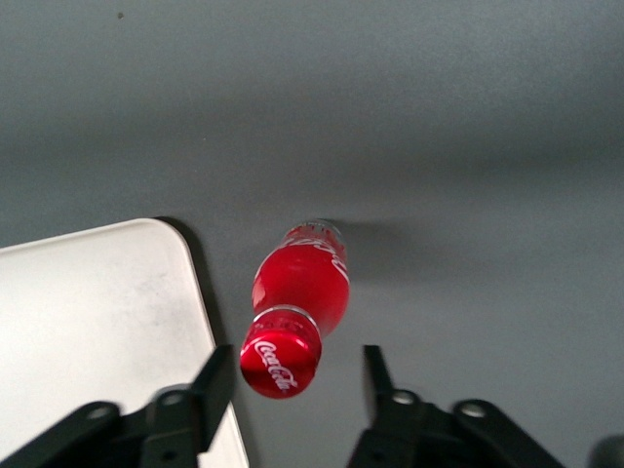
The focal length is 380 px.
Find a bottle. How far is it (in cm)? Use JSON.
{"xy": [299, 292], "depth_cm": 16.0}
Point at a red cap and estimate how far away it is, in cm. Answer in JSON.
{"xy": [280, 351], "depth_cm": 12.6}
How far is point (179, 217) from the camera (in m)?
0.303
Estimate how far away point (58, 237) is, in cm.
30.5
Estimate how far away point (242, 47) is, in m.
0.280
